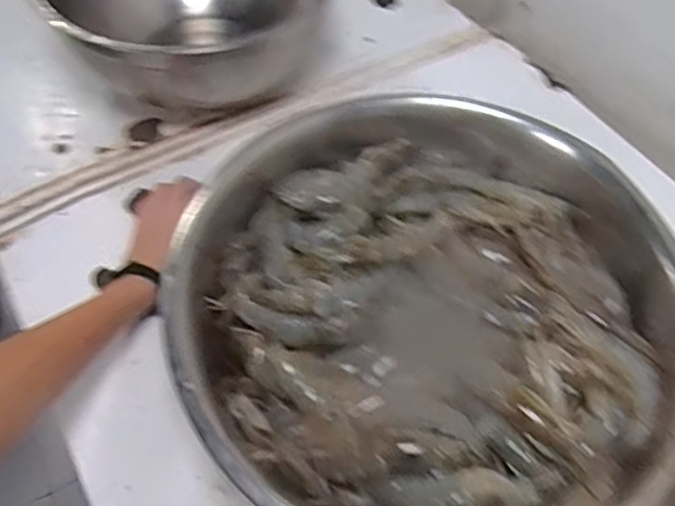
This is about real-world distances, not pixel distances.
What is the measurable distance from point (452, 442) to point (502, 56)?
57.5 cm

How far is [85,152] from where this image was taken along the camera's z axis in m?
0.711

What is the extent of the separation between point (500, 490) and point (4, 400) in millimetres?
320

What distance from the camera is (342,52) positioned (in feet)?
2.746

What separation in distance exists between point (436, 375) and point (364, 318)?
2.48 inches

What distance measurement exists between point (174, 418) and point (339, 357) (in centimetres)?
17.0

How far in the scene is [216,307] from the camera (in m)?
0.478

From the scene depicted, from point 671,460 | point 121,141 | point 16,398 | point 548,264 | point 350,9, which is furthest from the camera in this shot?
point 350,9

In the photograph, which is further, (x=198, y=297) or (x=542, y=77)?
(x=542, y=77)

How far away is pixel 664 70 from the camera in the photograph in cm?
77.6

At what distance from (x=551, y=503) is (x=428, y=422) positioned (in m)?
0.082

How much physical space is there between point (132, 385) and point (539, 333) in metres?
0.335

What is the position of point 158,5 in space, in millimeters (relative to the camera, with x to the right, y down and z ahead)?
(-229, -317, 810)

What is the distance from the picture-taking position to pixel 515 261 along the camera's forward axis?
0.495 meters

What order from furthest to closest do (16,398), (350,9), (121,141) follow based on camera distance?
(350,9) > (121,141) > (16,398)

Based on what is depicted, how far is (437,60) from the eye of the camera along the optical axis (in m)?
0.804

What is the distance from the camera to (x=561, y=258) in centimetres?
50.5

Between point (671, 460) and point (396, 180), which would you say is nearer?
point (671, 460)

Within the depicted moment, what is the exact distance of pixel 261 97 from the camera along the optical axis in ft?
2.407

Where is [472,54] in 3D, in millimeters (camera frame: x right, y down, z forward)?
(173, -256, 818)

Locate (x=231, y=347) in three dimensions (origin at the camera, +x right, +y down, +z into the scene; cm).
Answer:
(-7.5, 6.6, 46.2)

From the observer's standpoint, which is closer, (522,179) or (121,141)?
(522,179)

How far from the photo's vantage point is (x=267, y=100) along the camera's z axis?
2.444 feet
